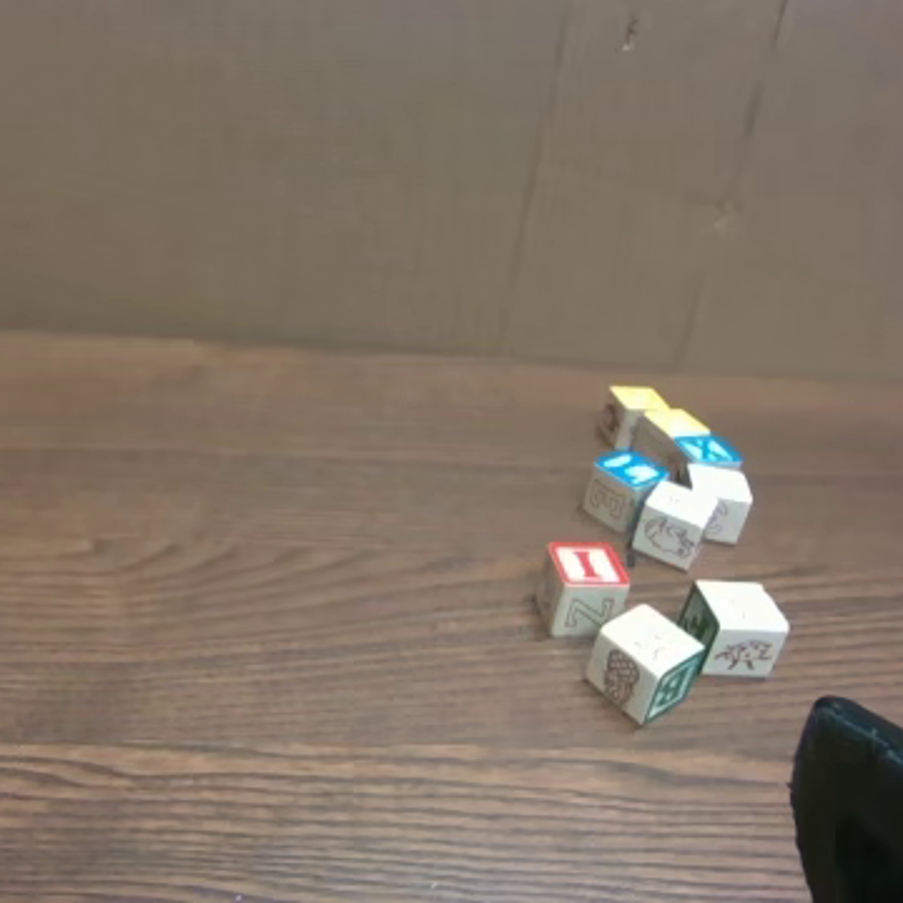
The pale block near [681, 510] — how far ahead of the fingertips along the approach axis? A rough figure will do.
0.28 m
You're trying to reach the pale block near [681, 510]. Move left or right?
Right
Should you shift left or right to be lined up with the red-and-white block near [585, 588]?
Right
How far do I shift left or right to line up with the small cube near [645, 655]? A rough figure will do.
0.11 m right
How much more must the gripper move forward for its fingers to be level with the small cube near [645, 655]? A rough figure will do.
0.18 m
